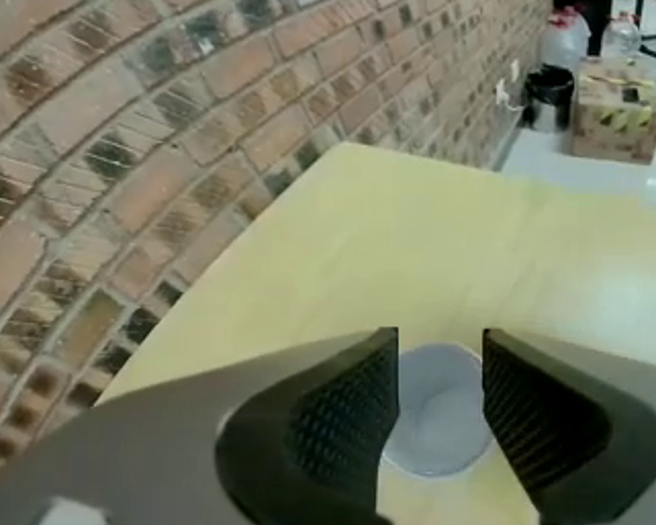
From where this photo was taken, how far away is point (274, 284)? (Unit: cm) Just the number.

40.4

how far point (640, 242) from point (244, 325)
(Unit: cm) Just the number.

45.1

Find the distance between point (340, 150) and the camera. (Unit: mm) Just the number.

522

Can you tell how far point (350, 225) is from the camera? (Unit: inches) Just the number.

16.0

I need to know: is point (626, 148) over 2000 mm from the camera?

No

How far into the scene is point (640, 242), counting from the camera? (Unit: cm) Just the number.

20.8

